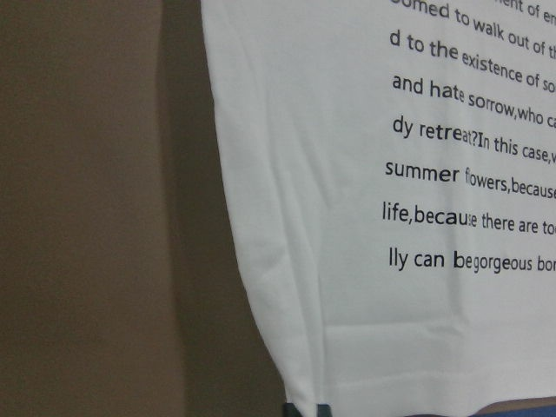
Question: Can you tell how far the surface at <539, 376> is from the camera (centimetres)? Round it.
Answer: 24

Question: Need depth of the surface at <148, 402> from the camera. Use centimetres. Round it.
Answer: 16

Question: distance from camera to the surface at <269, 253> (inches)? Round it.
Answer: 6

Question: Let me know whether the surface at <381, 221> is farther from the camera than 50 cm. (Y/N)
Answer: N.

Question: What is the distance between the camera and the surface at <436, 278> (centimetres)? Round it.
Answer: 21

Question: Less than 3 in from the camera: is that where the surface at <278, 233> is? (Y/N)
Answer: N.

